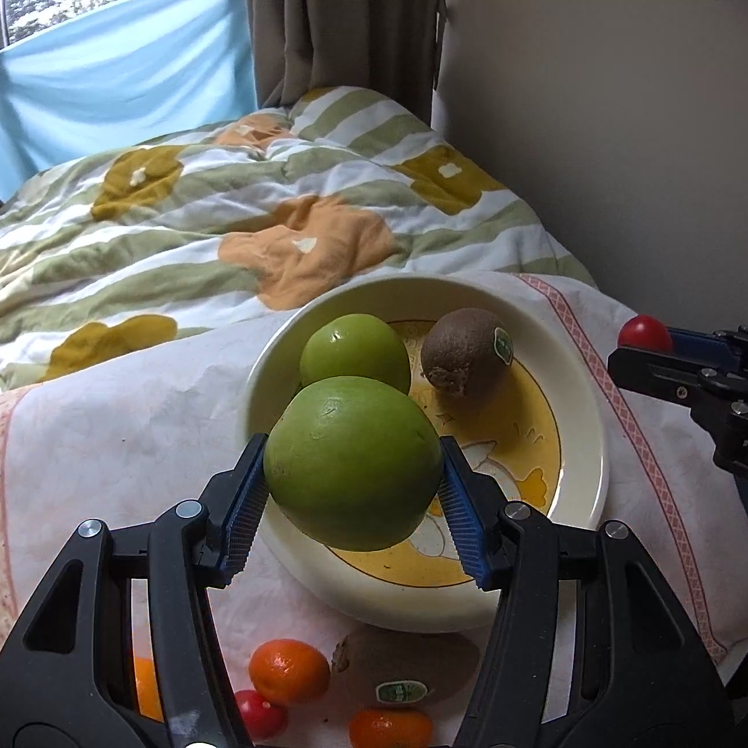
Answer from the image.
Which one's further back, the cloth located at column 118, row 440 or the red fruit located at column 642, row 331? cloth
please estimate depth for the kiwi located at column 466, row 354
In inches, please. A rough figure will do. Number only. 7
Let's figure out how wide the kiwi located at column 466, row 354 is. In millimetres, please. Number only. 45
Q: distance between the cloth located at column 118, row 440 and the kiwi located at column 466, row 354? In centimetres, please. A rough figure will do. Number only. 21
